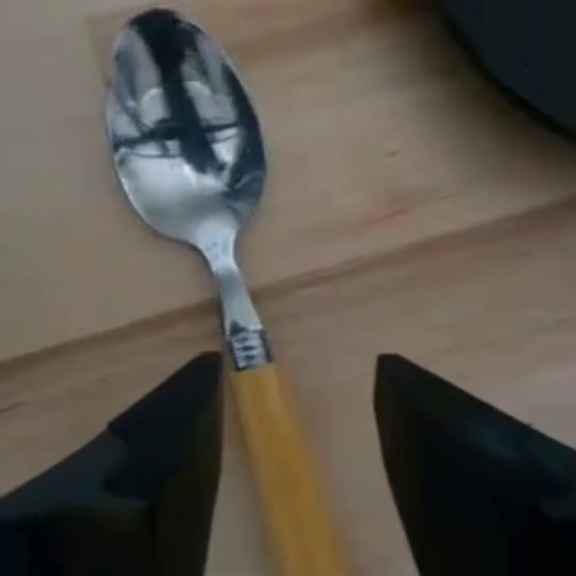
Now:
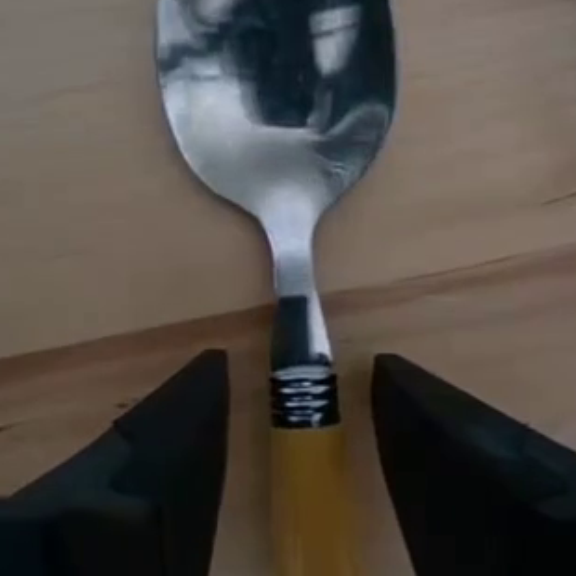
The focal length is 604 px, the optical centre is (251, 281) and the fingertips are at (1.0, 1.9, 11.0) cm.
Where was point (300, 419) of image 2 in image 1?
[247, 363]
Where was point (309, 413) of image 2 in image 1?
[252, 358]
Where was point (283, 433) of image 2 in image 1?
[239, 374]
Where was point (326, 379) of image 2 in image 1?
[260, 339]
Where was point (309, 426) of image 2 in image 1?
[254, 366]
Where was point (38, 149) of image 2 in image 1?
[40, 215]
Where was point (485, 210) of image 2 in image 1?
[336, 228]
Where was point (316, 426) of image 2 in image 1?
[258, 365]
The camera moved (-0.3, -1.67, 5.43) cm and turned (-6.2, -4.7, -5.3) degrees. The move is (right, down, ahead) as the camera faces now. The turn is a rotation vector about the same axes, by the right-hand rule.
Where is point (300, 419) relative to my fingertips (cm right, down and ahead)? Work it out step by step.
Same point in image 1: (247, 363)
Lens distortion: small
With the camera's turn undone = (247, 363) rotated by (6.2, 4.7, 5.3) degrees = (292, 299)
Shift in y = 299 - 419 = -120 px
Pixels from centre = 299 - 281 = 18 px
Depth = (focal length * move down - pixels from centre * move ahead) / shift = (604 * (-1.67) - 18 * 5.43) / (-120) = (-1008.68 - 97.74) / (-120) = -1106.42 / (-120) = 9.2 cm
Right of the camera = (x - centre x) * depth / focal length = (300 - 251) * 9.2 / 604 = 0.7 cm
Down from the camera = (y - centre y) * depth / focal length = (419 - 281) * 9.2 / 604 = 2.1 cm
Offset = (right, down, depth) - fingertips = (0.7, 2.1, 9.2) - (1.0, 1.9, 11.0) = (-0.3, 0.2, -1.8) cm
Between the fingers? yes
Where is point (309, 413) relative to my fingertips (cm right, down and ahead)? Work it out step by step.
Same point in image 1: (252, 358)
Lens distortion: small
With the camera's turn undone = (252, 358) rotated by (6.2, 4.7, 5.3) degrees = (297, 294)
Shift in y = 294 - 413 = -119 px
Pixels from centre = 294 - 281 = 13 px
Depth = (focal length * move down - pixels from centre * move ahead) / shift = (604 * (-1.67) - 13 * 5.43) / (-119) = (-1008.68 - 70.59) / (-119) = -1079.27 / (-119) = 9.1 cm
Right of the camera = (x - centre x) * depth / focal length = (309 - 251) * 9.1 / 604 = 0.9 cm
Down from the camera = (y - centre y) * depth / focal length = (413 - 281) * 9.1 / 604 = 2.0 cm
Offset = (right, down, depth) - fingertips = (0.9, 2.0, 9.1) - (1.0, 1.9, 11.0) = (-0.1, 0.1, -1.9) cm
Between the fingers? yes
